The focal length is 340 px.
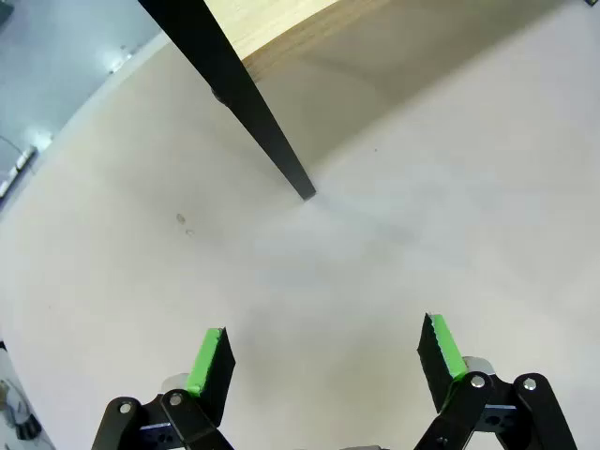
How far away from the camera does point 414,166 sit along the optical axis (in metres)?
0.235

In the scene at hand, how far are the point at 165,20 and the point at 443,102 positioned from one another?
0.757 feet

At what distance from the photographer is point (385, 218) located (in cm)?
23.5

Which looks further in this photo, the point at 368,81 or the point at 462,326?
the point at 368,81

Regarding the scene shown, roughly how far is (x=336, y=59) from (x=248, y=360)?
24.6 cm

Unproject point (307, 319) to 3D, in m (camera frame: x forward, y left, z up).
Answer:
(0.236, -0.005, -0.063)

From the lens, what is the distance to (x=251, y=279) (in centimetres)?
24.5

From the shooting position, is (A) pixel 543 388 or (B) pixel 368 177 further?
(B) pixel 368 177

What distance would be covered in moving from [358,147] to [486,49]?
153mm

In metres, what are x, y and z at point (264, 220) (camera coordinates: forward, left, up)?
(0.248, 0.026, 0.007)

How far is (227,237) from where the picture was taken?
0.251 metres

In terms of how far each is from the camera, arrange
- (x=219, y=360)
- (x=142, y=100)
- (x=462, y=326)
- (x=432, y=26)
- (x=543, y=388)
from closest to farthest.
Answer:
(x=543, y=388)
(x=219, y=360)
(x=462, y=326)
(x=432, y=26)
(x=142, y=100)

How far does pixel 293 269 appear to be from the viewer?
241 mm

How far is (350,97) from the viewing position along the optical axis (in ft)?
0.815

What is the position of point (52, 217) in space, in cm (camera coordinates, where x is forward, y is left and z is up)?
(28.4, 25.3, 1.3)

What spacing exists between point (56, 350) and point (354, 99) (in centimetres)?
36.7

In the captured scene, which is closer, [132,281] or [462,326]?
[462,326]

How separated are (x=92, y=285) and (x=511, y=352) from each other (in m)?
0.354

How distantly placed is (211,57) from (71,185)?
28.8 cm

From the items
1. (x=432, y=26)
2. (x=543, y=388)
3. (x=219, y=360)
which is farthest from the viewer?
(x=432, y=26)

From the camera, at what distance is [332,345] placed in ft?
0.757

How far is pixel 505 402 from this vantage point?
7.7 centimetres

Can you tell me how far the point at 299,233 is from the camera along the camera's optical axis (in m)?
0.243
